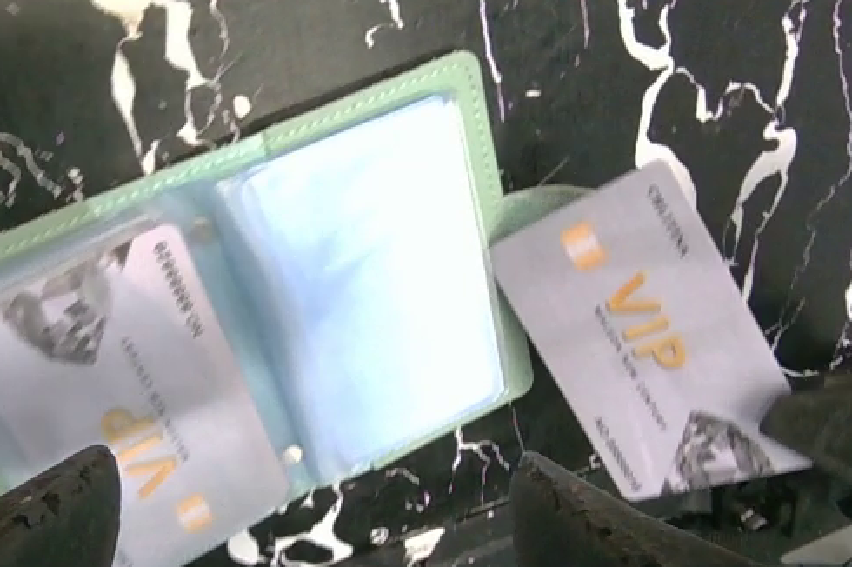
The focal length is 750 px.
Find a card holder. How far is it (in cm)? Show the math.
Location: (366, 280)
Edge pixels: (149, 175), (289, 500)
Apparent span = √((289 - 149)² + (500 - 175)²) = 354 px
Real span ≈ 9.6 cm
Depth = focal length × real span / apparent span = 750 × 9.6 / 354 = 20.3 cm
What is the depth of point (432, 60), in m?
0.185
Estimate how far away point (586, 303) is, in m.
0.198
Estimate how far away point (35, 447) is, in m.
0.176
